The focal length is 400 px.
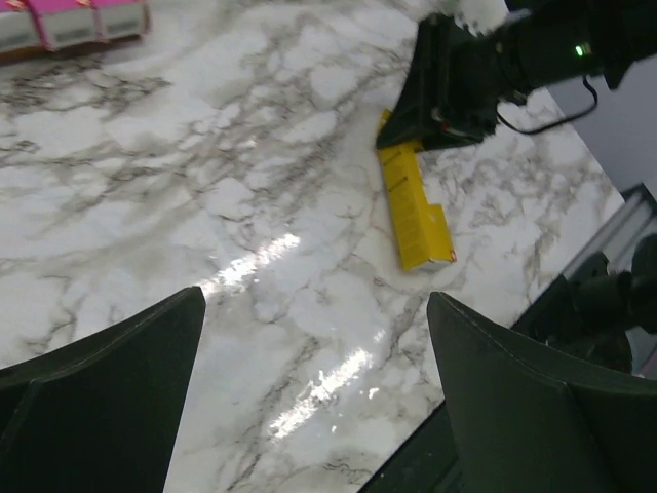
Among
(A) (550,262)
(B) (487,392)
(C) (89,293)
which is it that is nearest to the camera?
(B) (487,392)

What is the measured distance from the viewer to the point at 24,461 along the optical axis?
6.5cm

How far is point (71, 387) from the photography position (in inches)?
2.98

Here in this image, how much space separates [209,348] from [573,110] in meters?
0.67

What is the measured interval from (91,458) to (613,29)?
1.115 feet

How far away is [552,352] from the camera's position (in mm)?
88

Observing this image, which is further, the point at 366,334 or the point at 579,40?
the point at 366,334

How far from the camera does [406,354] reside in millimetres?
370

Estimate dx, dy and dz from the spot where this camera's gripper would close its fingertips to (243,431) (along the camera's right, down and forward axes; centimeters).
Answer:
(-5.7, 11.3, 14.3)

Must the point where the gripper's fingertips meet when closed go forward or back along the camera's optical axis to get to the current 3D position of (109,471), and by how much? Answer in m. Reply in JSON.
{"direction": "back", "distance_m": 0.061}

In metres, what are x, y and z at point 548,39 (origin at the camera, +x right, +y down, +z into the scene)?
(0.151, -0.147, 0.275)

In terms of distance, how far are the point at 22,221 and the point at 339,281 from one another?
0.24 meters

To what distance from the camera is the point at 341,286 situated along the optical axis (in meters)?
0.36

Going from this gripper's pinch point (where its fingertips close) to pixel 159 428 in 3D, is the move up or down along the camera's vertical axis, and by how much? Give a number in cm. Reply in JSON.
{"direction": "down", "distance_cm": 3.2}

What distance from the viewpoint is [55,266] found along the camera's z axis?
0.28 metres

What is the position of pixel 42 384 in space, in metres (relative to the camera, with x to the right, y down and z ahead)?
(-0.051, 0.023, 0.070)

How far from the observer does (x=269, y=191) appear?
36.5 centimetres

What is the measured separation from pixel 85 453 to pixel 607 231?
67.6 cm

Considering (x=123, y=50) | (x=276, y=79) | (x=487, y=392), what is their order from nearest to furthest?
(x=487, y=392) < (x=123, y=50) < (x=276, y=79)

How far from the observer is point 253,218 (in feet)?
1.15

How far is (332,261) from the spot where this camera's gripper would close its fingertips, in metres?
0.22

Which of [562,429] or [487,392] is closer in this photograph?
[562,429]

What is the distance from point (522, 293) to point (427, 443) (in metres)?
0.21

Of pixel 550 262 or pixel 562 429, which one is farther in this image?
pixel 550 262

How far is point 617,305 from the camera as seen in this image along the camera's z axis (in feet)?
1.41

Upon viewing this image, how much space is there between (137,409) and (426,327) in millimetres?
323

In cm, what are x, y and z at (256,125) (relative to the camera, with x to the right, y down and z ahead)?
(-7.2, -12.0, 38.3)
